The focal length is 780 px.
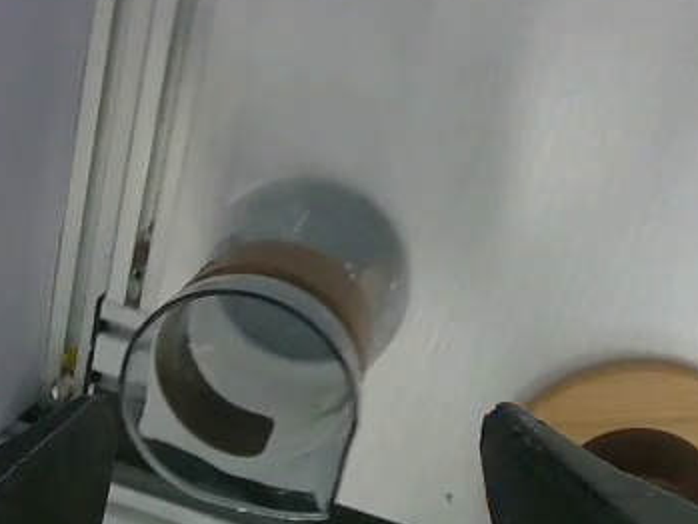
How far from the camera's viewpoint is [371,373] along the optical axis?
357mm

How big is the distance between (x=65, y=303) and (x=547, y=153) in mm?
255

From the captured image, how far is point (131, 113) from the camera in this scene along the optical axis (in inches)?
14.05

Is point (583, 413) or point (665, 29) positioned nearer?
point (665, 29)

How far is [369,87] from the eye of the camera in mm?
321

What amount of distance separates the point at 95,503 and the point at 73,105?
28.7 centimetres

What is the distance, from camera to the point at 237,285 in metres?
0.236

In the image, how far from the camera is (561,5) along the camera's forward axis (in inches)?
12.01

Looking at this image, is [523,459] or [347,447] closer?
[523,459]

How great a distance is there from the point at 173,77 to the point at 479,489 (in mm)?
233

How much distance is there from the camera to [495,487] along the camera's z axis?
0.140 meters

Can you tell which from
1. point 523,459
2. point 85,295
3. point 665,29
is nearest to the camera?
point 523,459

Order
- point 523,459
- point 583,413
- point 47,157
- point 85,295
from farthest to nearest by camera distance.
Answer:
point 85,295 > point 47,157 > point 583,413 > point 523,459

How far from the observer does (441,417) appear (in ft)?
1.175

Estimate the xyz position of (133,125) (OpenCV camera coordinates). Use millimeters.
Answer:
(-100, -63, 358)

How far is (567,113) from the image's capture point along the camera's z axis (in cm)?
31.5

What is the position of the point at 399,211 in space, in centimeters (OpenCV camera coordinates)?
(2.0, -2.1, 33.4)

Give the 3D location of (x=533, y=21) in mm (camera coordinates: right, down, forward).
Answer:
(69, -90, 308)

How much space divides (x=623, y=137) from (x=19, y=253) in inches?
10.84

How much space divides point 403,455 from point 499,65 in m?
0.178

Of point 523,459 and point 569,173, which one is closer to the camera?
point 523,459

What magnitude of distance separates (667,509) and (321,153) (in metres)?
0.254

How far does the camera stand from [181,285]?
0.357 meters
